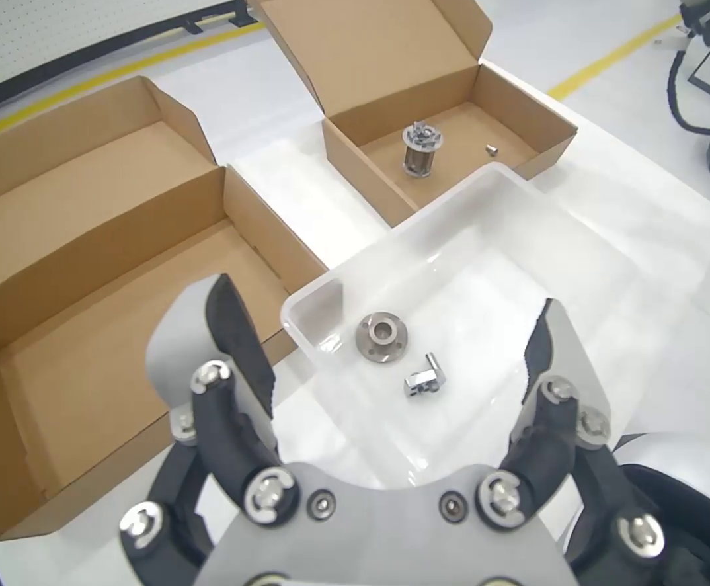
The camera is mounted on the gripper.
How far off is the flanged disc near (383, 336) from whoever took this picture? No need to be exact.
Roughly 13 inches.
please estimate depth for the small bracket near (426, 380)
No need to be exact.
Roughly 12 inches.
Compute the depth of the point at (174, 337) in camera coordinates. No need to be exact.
Roughly 3 inches.
